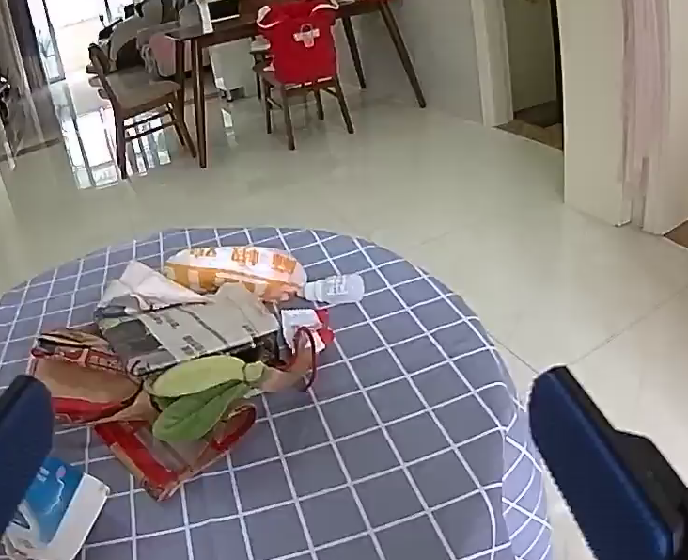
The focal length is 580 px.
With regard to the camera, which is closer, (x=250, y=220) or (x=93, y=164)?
(x=250, y=220)

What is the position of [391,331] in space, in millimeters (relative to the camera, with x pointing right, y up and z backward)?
(36, -40, -440)

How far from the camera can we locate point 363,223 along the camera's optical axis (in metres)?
2.214

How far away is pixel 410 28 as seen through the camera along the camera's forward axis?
3236 mm

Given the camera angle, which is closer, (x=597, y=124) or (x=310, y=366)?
(x=310, y=366)

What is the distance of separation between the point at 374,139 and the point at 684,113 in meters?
1.744

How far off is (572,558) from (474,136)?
235.0 cm

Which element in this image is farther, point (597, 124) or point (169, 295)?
point (597, 124)

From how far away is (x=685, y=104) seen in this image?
1600 millimetres

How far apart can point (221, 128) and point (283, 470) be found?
3.673 m

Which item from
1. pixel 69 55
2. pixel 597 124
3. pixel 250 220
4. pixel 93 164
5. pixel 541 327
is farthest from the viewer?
pixel 69 55

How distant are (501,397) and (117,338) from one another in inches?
9.98

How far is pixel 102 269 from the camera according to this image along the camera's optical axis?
0.594 meters

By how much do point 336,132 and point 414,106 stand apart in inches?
23.63

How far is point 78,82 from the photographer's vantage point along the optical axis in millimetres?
4768

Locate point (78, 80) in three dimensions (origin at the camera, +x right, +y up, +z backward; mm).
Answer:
(-2488, 1842, -4768)

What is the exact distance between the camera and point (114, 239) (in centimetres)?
242.0

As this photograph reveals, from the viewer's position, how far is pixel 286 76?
2.907 m

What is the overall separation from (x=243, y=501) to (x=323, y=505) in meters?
0.046

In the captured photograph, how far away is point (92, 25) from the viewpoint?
4674mm

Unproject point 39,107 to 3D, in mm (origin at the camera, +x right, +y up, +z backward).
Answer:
(-2775, 1527, -4555)

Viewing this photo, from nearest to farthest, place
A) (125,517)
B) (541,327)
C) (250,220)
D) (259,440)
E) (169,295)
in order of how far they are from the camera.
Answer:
(125,517), (259,440), (169,295), (541,327), (250,220)

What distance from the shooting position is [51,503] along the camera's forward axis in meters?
0.264
